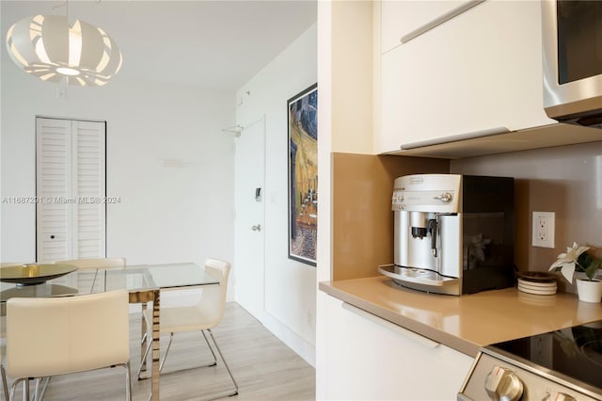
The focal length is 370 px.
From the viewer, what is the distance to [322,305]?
1.67 m

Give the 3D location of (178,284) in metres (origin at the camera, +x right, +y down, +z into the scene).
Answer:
(-0.73, 0.50, 2.22)

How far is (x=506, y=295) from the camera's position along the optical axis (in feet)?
4.41

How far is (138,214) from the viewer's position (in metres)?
4.13

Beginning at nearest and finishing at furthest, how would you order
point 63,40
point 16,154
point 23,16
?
1. point 63,40
2. point 23,16
3. point 16,154

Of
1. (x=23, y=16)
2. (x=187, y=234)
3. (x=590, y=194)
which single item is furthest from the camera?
(x=187, y=234)

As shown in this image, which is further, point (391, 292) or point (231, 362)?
point (231, 362)

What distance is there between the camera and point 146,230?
4172 millimetres

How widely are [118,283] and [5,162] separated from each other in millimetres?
2268

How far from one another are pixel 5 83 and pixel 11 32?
7.37 ft

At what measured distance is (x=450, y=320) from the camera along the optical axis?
1.06 meters

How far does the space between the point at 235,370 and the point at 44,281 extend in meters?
1.40

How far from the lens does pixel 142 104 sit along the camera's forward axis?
4133mm

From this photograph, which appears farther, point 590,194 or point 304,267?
point 304,267

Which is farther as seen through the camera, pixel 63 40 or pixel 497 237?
pixel 63 40

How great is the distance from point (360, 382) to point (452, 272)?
0.52 meters

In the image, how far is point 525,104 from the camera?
1.09m

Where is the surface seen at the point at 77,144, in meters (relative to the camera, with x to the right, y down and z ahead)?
(-2.30, -0.58, 3.85)

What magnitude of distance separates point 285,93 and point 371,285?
2.27m

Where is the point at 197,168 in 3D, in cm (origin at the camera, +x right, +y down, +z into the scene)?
(-124, -39, 444)

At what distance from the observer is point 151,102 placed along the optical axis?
165 inches

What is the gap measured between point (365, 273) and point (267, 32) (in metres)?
2.20

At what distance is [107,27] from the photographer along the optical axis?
2879 mm
